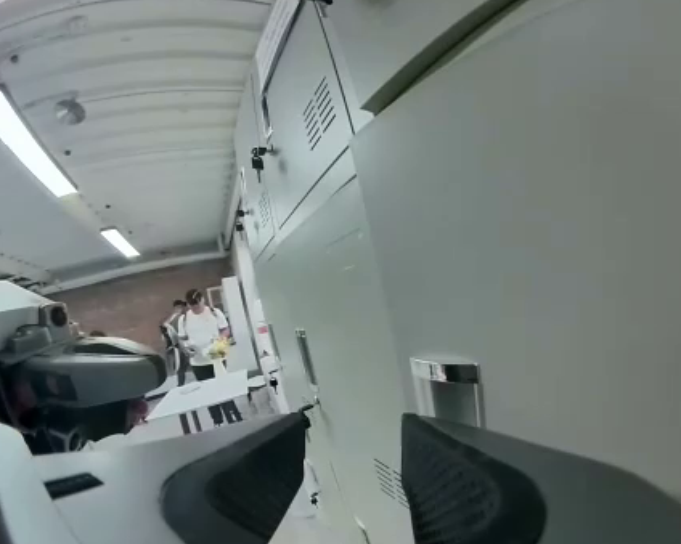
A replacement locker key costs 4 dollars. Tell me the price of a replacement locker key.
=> 4 dollars
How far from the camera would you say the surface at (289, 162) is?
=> 34.8 cm.
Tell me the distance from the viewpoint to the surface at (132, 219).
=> 295.4 cm.
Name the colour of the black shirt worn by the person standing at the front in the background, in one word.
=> White
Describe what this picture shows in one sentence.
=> A gripper with two dark fingertips is in front of a row of pale metal lockers, with people standing near a white table in the background.
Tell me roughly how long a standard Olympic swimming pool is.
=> A standard Olympic swimming pool is 50 metres long.
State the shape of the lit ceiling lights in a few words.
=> Long, narrow rectangles
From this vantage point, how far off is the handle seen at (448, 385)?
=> 13.8 cm.
